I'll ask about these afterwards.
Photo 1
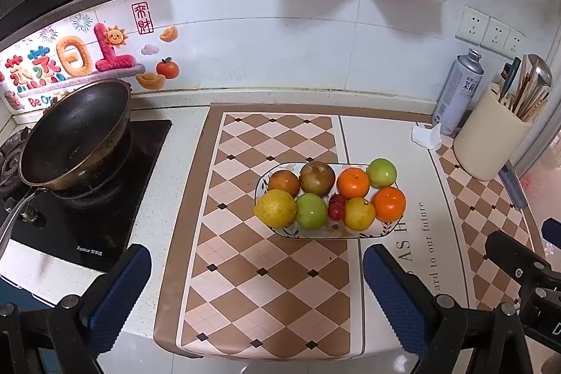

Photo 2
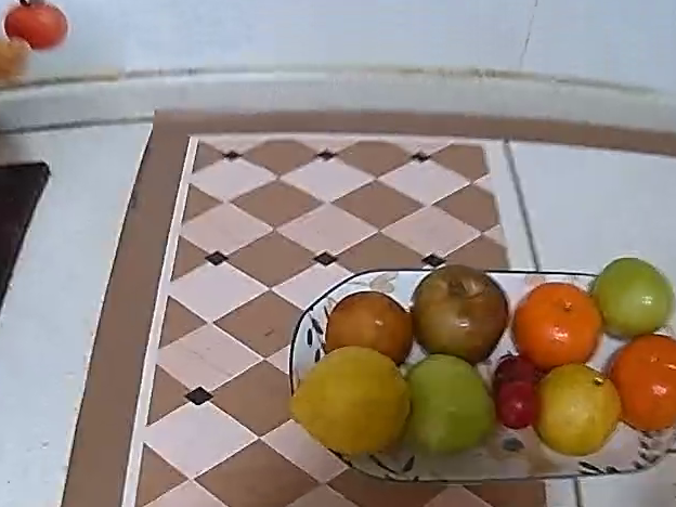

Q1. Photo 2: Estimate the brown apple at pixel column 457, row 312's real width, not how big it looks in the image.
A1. 6.4 cm

